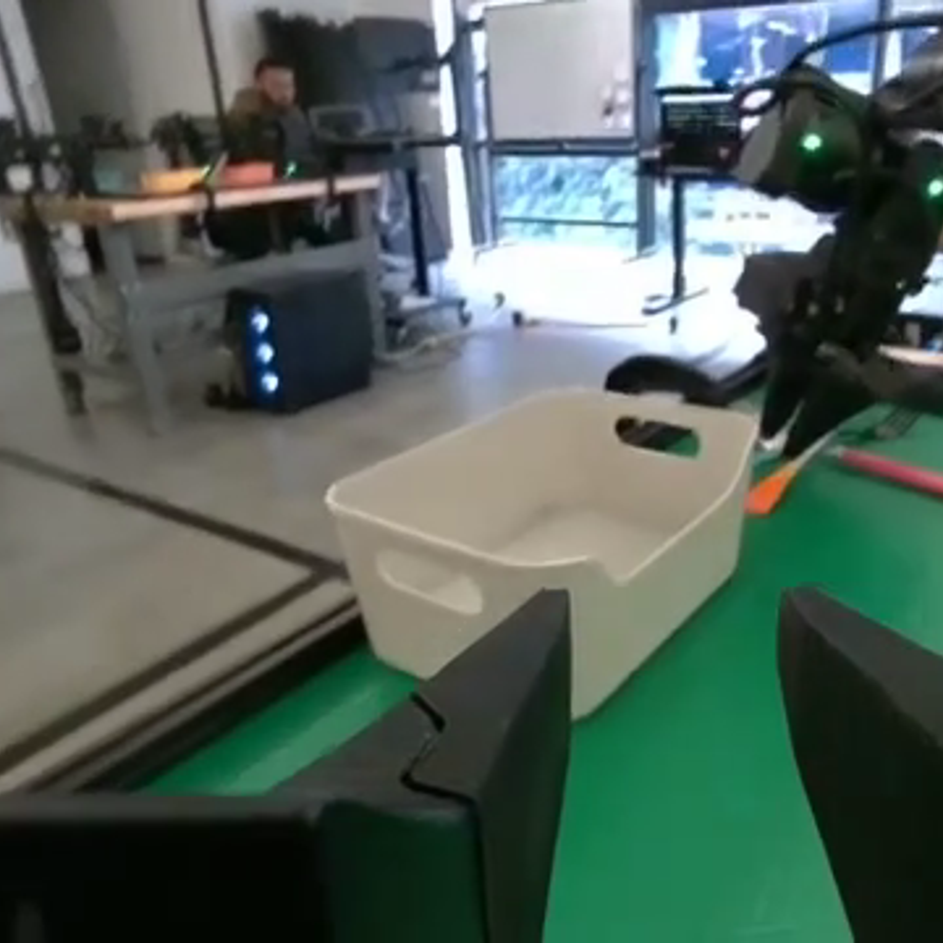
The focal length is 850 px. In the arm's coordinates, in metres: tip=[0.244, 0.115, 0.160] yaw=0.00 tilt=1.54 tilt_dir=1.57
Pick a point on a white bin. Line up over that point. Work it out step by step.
White bin: at (525, 506)
Where the gripper would land: below the picture
Offset right in the picture ≈ -0.054 m
Offset up in the picture ≈ 0.373 m
Picture right, in the arm's axes = (cos(yaw), sin(yaw)) = (cos(0.00), sin(0.00)) = (1.000, 0.000)
Picture up, in the arm's axes = (-sin(yaw), cos(yaw)) = (0.000, 1.000)
Move = offset right × picture right + offset up × picture up = -0.054 × (1.000, 0.000) + 0.373 × (0.000, 1.000) = (-0.054, 0.373) m
Goal = tip + move = (0.244, 0.115) + (-0.054, 0.373) = (0.190, 0.488) m
Length of the move = √((-0.054)² + 0.373²) = 0.377 m
Already lined up (within 0.02 m)? 0.377 ≥ 0.02, so no
